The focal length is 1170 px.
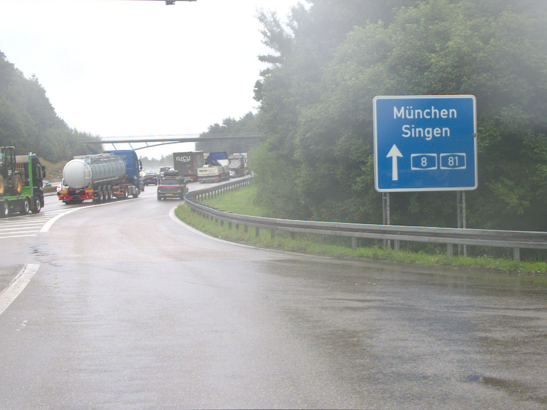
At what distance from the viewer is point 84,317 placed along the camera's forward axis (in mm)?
13943

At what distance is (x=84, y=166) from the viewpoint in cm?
7839

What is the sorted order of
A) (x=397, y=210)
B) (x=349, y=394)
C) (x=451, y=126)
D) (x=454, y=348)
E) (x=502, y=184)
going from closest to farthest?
(x=349, y=394) → (x=454, y=348) → (x=451, y=126) → (x=502, y=184) → (x=397, y=210)

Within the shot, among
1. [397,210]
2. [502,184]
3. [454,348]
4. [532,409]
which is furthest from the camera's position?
[397,210]

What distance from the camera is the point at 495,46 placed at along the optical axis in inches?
1242

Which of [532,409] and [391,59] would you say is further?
[391,59]

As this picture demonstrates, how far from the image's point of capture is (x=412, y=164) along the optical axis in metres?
28.0

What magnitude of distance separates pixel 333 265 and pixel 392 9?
1677cm

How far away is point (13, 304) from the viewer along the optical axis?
1524 cm

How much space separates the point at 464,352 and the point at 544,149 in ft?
69.6

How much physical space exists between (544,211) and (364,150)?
543 cm

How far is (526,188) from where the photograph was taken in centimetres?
3158

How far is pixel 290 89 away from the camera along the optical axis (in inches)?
2008

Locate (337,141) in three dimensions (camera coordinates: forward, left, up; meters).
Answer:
(34.70, -1.89, 1.85)

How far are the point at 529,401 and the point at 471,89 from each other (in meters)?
24.4

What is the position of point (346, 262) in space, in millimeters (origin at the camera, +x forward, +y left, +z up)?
(24832, -1543, -1219)

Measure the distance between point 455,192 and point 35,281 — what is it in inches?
665

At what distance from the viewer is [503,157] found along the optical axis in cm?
3171

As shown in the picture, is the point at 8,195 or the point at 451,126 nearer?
the point at 451,126

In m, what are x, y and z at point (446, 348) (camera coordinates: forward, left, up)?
(11.13, -1.64, -1.35)

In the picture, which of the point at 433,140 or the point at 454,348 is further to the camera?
the point at 433,140

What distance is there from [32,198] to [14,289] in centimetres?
4483

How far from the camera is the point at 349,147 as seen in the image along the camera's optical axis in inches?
1335
